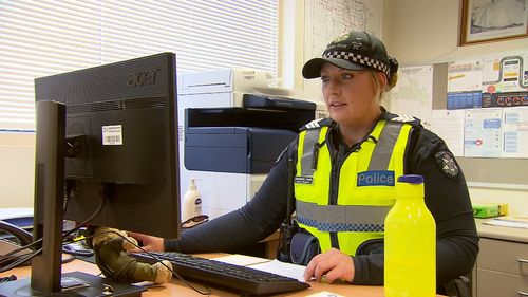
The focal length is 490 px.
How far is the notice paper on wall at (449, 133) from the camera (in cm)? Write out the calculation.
Edges: (456, 110), (456, 156)
Real span ≈ 31.1 cm
Span in pixels = 156 - 110 = 46 px
Distance = focal length * real span / span in pixels = 490 * 31.1 / 46 = 331.3 cm
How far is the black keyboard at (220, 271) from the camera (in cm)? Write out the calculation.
Edges: (134, 253), (290, 292)
Real span ≈ 34.8 cm
Span in pixels = sqrt((290 - 134)^2 + (292 - 253)^2) = 161 px
Distance = focal length * real span / span in pixels = 490 * 34.8 / 161 = 105.9 cm
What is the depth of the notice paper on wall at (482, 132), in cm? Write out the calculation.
Edges: (482, 108), (482, 157)
Real span ≈ 31.0 cm
Span in pixels = 157 - 108 = 49 px
Distance = focal length * real span / span in pixels = 490 * 31.0 / 49 = 310.0 cm
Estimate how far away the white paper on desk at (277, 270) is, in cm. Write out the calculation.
Edges: (248, 266), (304, 280)
Real span ≈ 15.4 cm
Span in pixels = sqrt((304 - 248)^2 + (280 - 266)^2) = 58 px
Distance = focal length * real span / span in pixels = 490 * 15.4 / 58 = 130.1 cm
